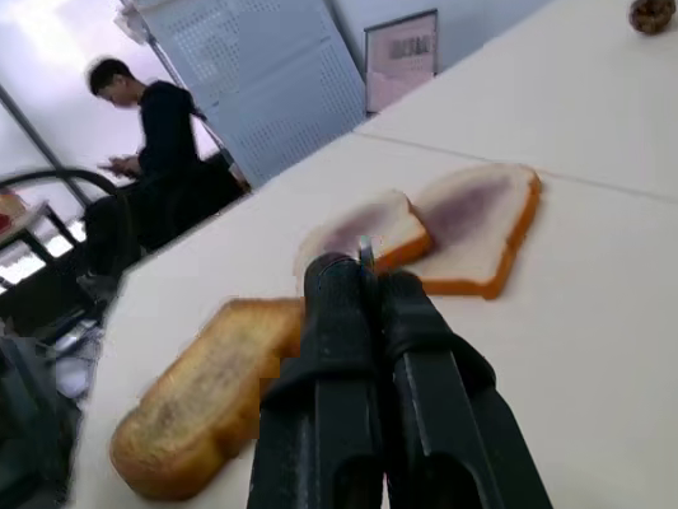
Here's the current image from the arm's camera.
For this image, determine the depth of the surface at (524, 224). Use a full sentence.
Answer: Looking through the camera, the surface at (524, 224) is about 30.7 cm away.
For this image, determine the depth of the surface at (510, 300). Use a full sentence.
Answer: Looking through the camera, the surface at (510, 300) is about 26.8 cm away.
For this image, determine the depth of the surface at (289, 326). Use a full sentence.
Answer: Looking through the camera, the surface at (289, 326) is about 30.2 cm away.
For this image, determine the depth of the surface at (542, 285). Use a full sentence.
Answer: Looking through the camera, the surface at (542, 285) is about 26.7 cm away.
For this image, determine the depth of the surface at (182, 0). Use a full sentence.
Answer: Looking through the camera, the surface at (182, 0) is about 133.2 cm away.
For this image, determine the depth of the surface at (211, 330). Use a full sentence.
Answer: Looking through the camera, the surface at (211, 330) is about 35.7 cm away.
